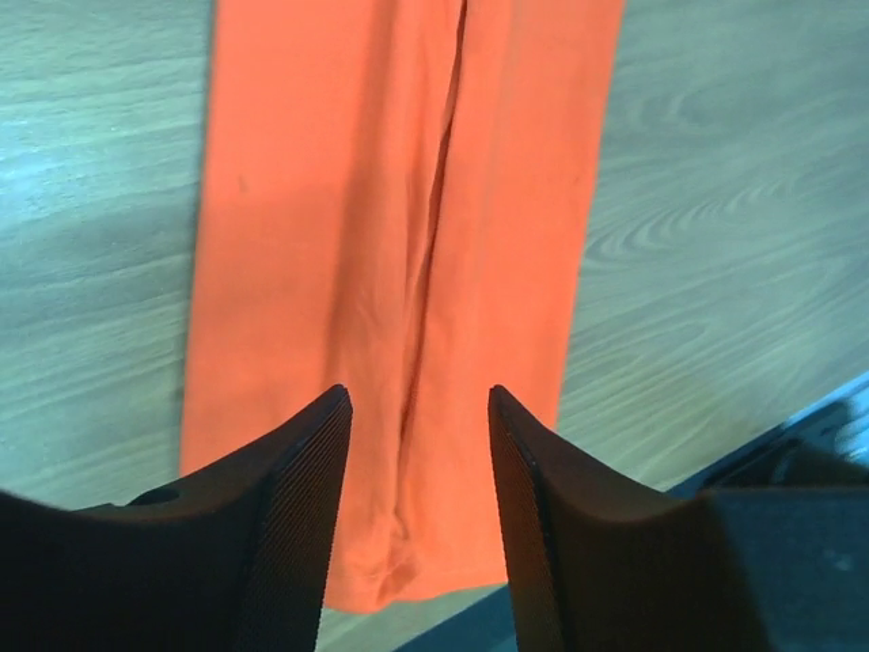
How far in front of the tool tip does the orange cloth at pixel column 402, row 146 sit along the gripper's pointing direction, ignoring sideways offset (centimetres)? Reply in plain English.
The orange cloth lies ahead of the gripper tips, along the gripper axis, by 13.7 centimetres.
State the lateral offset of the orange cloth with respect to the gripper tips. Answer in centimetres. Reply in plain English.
The sideways correction needed to align the end effector with the orange cloth is 1.0 centimetres left.
